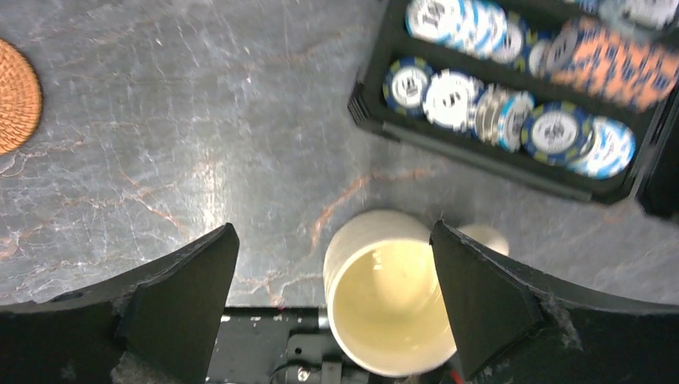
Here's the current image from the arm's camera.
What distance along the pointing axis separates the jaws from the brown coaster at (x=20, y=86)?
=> about 16.0 cm
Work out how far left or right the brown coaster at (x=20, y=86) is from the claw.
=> 25.4 cm left
